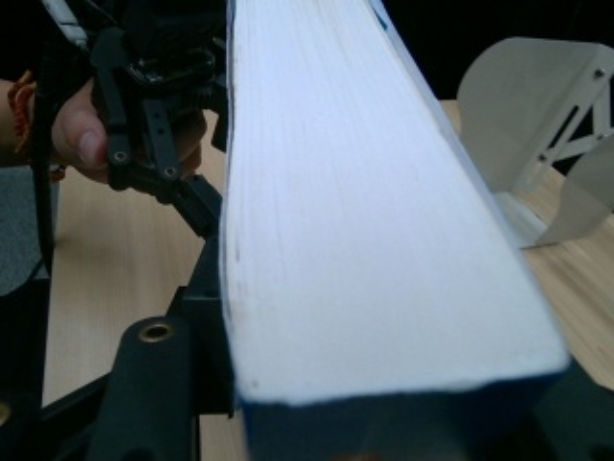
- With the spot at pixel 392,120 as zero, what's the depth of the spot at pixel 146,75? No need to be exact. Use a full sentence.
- The depth of the spot at pixel 146,75 exceeds that of the spot at pixel 392,120 by 11 cm.
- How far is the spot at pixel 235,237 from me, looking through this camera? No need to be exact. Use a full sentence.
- The spot at pixel 235,237 sits 6 cm from the camera.
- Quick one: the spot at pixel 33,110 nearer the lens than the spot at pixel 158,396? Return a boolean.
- false
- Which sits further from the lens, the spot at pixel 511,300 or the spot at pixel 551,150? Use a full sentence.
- Of the pair the spot at pixel 551,150 and the spot at pixel 511,300, the one farther out is the spot at pixel 551,150.
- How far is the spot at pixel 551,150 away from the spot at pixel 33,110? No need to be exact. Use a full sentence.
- The 3D distance between the spot at pixel 551,150 and the spot at pixel 33,110 comes to 48 cm.
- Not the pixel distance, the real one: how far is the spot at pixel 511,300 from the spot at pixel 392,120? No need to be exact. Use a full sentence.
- The distance of the spot at pixel 511,300 from the spot at pixel 392,120 is about 4 cm.
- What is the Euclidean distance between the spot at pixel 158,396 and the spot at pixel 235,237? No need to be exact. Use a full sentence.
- The spot at pixel 235,237 lies at a distance from the spot at pixel 158,396 of about 3 cm.
